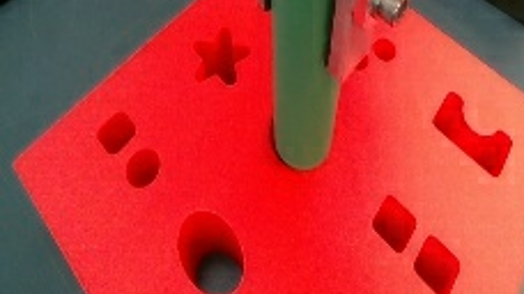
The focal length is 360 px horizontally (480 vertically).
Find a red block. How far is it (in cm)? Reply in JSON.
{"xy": [405, 258], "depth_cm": 17.6}
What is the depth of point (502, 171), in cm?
19.9
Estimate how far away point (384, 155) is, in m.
0.20
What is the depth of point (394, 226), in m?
0.20
